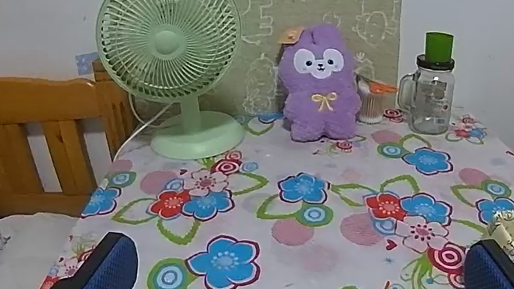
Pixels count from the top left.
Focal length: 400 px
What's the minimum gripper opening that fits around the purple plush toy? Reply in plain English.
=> The purple plush toy measures 0.127 m across.
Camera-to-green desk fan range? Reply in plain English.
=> The range from the camera to the green desk fan is 0.517 m.
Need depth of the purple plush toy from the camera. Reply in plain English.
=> The photo places the purple plush toy at a depth of 0.705 m.
